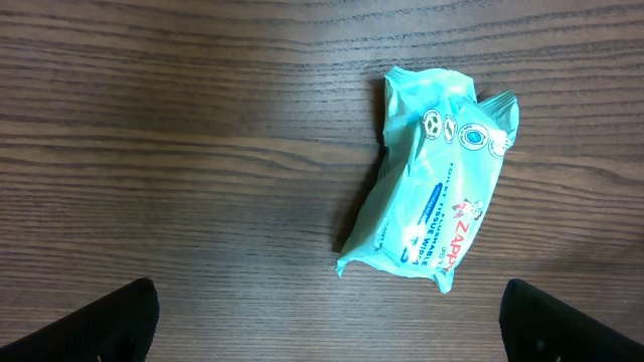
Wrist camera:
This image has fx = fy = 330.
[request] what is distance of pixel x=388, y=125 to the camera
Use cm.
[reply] Approximately 17.1 cm.
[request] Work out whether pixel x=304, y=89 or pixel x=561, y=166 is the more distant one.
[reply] Looks like pixel x=561, y=166.
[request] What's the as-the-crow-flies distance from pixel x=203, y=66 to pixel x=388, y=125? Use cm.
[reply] I get 10.2 cm.
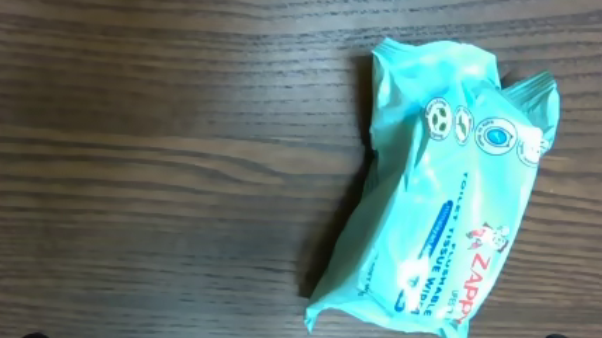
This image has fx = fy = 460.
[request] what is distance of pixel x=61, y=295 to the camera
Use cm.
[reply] Approximately 19.2 cm.
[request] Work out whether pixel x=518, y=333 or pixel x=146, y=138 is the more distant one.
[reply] Looks like pixel x=518, y=333.
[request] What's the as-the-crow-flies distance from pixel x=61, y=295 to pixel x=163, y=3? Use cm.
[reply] I get 13.0 cm.
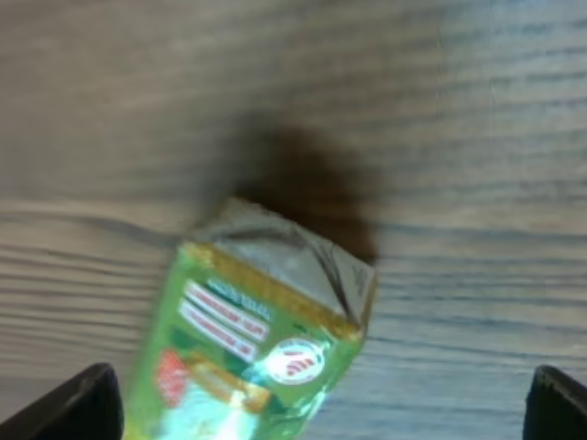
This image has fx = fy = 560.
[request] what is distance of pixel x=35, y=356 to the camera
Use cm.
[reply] Approximately 22.8 cm.
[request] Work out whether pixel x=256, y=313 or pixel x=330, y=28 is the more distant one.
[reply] Looks like pixel x=330, y=28.
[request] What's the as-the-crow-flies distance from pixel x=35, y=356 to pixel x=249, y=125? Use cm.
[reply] I get 13.1 cm.
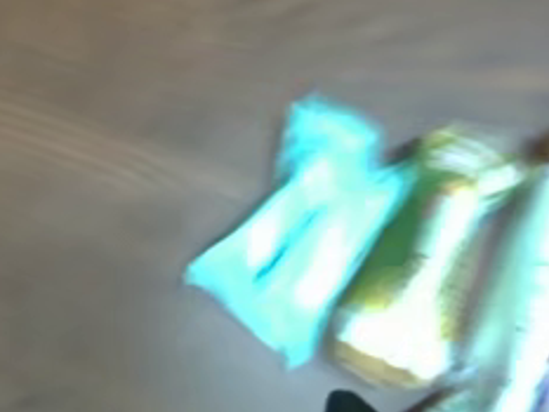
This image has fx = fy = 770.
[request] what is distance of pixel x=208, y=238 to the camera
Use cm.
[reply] Approximately 45.8 cm.
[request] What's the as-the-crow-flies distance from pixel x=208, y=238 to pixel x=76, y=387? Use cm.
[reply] I get 11.6 cm.
